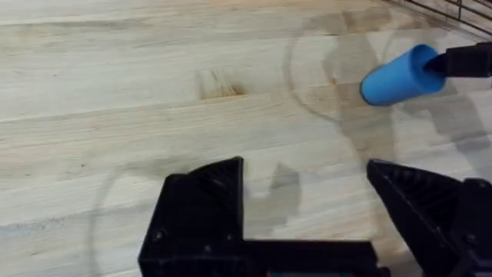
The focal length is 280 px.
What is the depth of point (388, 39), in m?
0.529
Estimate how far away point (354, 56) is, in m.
0.509
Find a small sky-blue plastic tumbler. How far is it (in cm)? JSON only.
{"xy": [400, 81], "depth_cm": 41.6}
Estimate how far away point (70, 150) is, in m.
0.396
